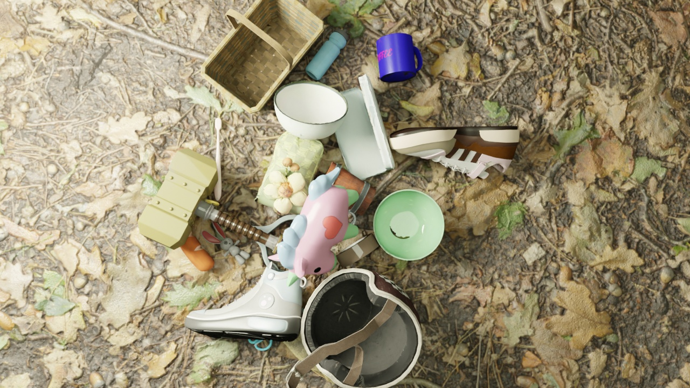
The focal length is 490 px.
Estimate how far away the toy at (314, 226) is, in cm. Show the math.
Edge pixels: (344, 187), (288, 285)
Real size ≈ 22.2 cm
Size in the image = √((344 - 288)² + (285 - 187)²) = 113 px
Distance from the camera = focal length × real size / size in the image = 490 × 22.2 / 113 = 96.3 cm
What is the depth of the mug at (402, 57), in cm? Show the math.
Edge pixels: (398, 32), (398, 82)
Real size ≈ 10.9 cm
Size in the image = 82 - 32 = 50 px
Distance from the camera = focal length × real size / size in the image = 490 × 10.9 / 50 = 106.8 cm
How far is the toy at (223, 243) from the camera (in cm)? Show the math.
Edge pixels: (202, 230), (242, 264)
Real size ≈ 11.2 cm
Size in the image = √((242 - 202)² + (264 - 230)²) = 52 px
Distance from the camera = focal length × real size / size in the image = 490 × 11.2 / 52 = 105.5 cm
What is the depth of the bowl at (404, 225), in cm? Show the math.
Edge pixels: (372, 225), (444, 225)
Real size ≈ 15.5 cm
Size in the image = 444 - 372 = 72 px
Distance from the camera = focal length × real size / size in the image = 490 × 15.5 / 72 = 105.5 cm
